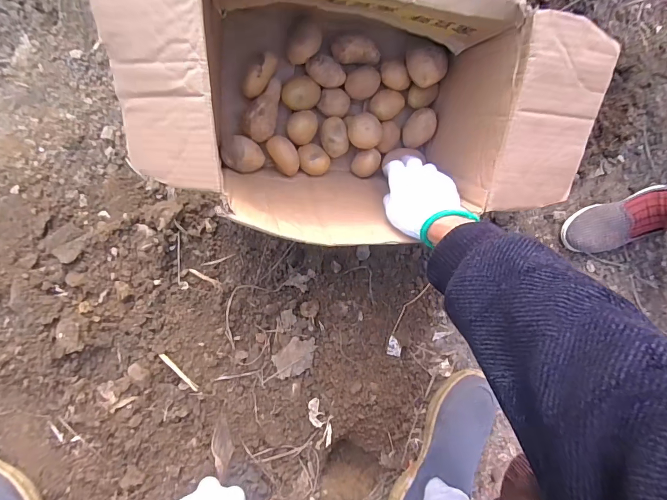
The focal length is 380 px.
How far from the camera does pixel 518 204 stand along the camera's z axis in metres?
0.469

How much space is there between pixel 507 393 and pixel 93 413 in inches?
22.05

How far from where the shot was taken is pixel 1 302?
0.536 m

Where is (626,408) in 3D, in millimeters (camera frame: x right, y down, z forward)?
(179, 97, 230)

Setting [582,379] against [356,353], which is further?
[356,353]

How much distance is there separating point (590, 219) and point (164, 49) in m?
0.718

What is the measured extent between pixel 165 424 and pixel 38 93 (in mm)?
542

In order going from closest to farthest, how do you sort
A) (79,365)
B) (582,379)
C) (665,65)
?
(582,379) → (79,365) → (665,65)

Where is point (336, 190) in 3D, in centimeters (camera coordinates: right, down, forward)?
(0.5, -9.6, 60.1)

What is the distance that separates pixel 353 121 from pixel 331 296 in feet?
0.922

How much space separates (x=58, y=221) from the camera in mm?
564

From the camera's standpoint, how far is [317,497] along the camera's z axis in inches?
23.49

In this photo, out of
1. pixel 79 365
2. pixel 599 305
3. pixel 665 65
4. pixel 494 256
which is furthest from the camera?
pixel 665 65

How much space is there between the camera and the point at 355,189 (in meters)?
0.612

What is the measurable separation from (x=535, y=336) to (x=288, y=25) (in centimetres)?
51.2

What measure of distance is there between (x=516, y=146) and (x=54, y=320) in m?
0.666

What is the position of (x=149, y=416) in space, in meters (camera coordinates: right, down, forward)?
(-0.276, 0.250, 0.564)

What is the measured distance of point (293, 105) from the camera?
22.43 inches

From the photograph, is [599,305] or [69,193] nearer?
[599,305]

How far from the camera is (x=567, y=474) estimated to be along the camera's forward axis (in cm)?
24.3

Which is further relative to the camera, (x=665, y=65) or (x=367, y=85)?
(x=665, y=65)

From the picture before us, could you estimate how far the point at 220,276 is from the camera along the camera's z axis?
0.600 metres

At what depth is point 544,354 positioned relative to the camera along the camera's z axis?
10.68 inches
